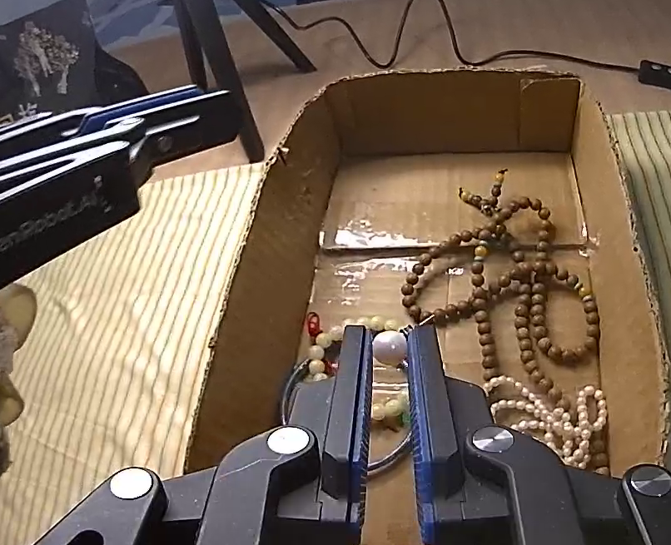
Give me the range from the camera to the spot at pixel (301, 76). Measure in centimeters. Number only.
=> 43.8
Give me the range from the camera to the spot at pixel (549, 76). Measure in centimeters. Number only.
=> 25.9
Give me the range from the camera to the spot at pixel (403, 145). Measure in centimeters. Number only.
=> 32.3
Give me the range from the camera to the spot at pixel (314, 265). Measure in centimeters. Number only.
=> 29.7
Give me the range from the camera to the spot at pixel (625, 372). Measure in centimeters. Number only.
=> 18.9
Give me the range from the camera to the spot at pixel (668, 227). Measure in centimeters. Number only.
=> 24.7
